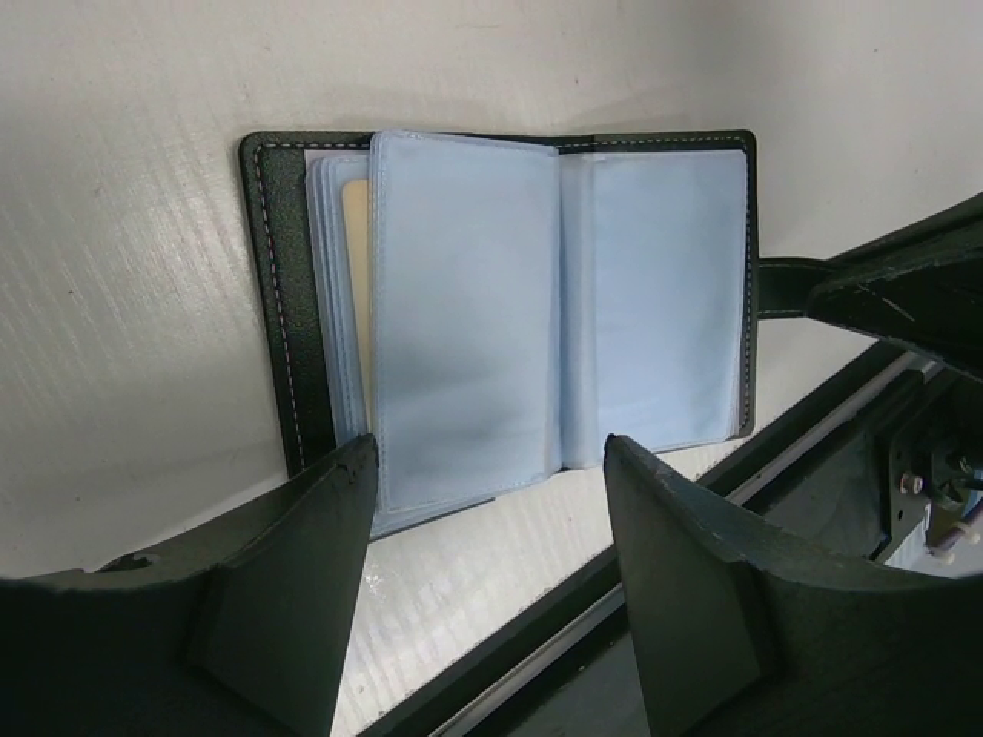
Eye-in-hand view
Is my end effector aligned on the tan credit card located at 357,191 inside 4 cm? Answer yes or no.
no
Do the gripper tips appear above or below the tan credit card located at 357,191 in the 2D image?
below
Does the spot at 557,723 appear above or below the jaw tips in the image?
below
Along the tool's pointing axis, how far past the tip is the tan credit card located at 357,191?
0.036 m
